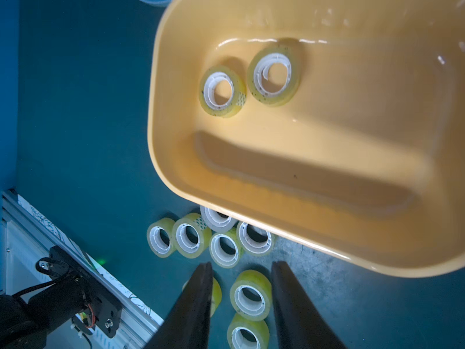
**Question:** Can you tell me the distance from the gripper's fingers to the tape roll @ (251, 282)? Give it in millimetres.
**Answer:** 144

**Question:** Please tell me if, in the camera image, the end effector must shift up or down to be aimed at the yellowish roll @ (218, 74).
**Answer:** up

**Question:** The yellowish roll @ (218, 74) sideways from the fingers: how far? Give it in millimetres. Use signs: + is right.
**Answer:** -19

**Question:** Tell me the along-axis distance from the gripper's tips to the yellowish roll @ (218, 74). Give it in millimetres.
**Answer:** 151

